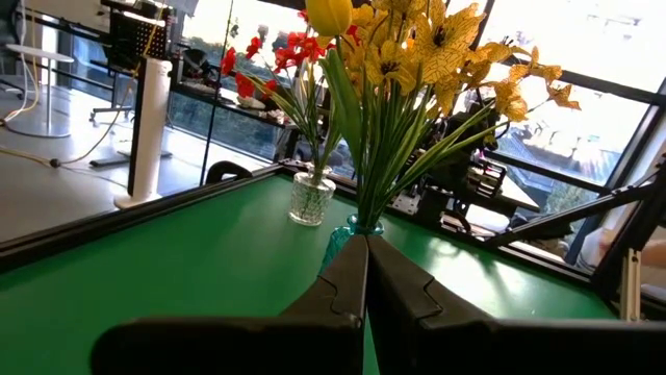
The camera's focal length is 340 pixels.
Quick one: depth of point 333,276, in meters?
0.08 metres
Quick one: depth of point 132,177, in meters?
2.18 metres
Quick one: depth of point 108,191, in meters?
2.27 metres
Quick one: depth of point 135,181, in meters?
2.18 metres
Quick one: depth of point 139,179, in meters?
2.18 metres
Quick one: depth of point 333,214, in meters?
0.68 metres
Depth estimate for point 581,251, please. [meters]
3.00 metres
